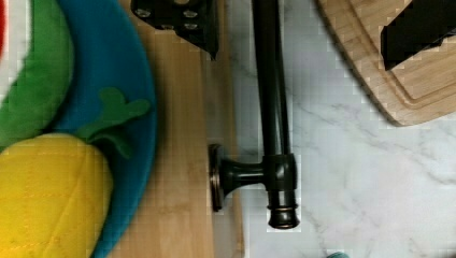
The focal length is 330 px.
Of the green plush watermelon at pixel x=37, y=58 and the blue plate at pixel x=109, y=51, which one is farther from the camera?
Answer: the blue plate
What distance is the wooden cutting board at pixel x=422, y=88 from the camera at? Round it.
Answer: 31 cm
